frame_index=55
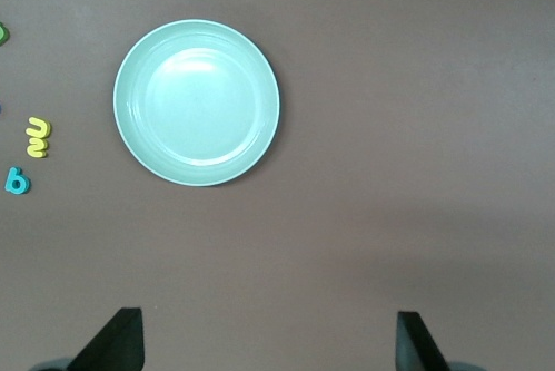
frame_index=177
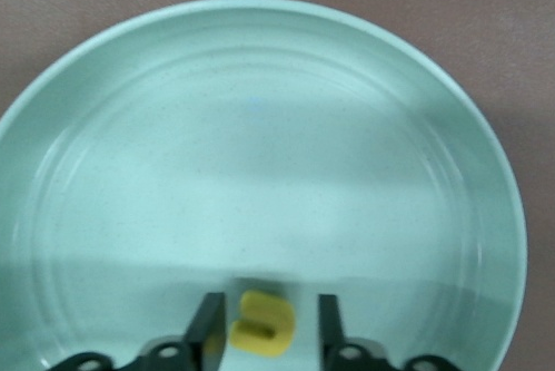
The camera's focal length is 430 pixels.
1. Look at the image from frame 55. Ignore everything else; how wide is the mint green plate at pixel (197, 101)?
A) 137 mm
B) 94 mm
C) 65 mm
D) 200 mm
D) 200 mm
